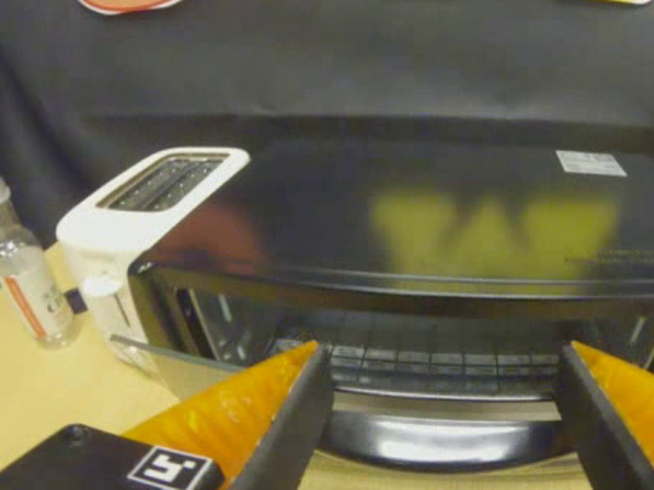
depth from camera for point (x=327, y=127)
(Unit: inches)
21.6 inches
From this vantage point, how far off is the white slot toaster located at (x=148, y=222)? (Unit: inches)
13.3 inches
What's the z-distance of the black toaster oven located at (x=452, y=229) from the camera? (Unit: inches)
9.2 inches
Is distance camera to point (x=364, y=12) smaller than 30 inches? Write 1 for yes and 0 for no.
1
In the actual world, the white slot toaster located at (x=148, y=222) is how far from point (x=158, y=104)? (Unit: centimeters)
31.3 centimeters
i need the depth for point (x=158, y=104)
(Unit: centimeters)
56.9 centimeters
